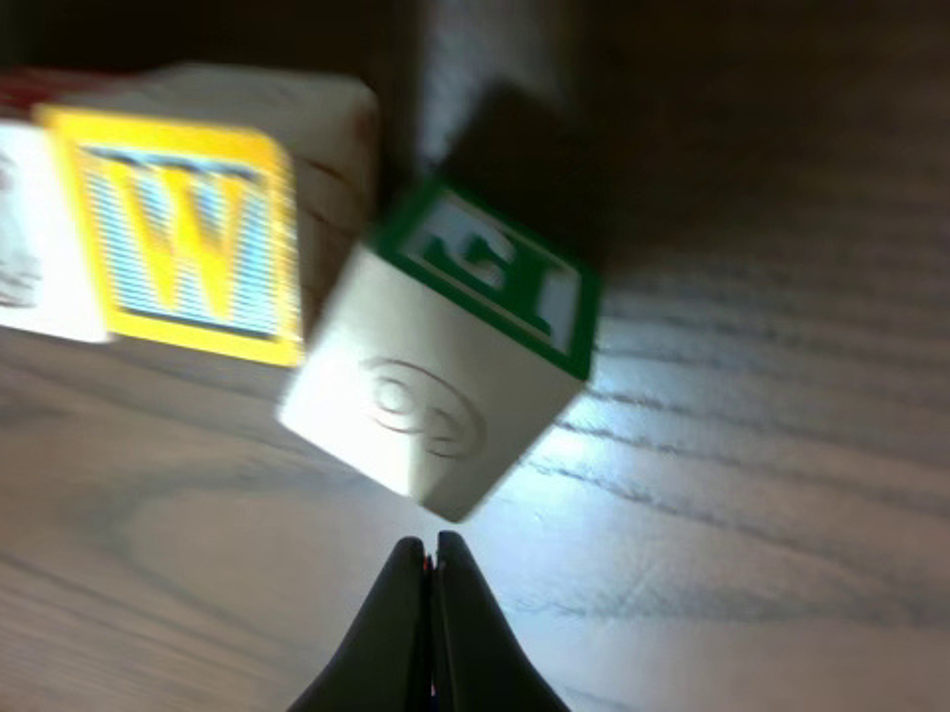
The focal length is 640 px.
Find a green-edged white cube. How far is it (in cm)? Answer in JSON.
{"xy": [444, 372], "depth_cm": 7.4}
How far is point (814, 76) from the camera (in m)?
0.074
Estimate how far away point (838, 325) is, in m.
0.088
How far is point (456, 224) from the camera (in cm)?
8.4
